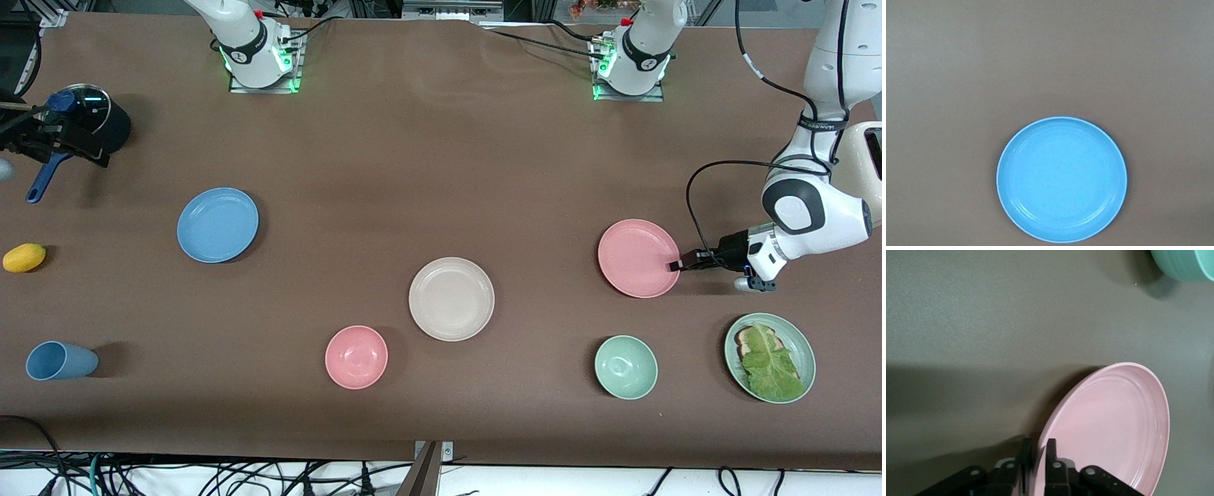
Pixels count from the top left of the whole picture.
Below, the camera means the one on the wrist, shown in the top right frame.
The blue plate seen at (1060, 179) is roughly 203 mm across.
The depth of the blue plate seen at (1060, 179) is 573 mm.
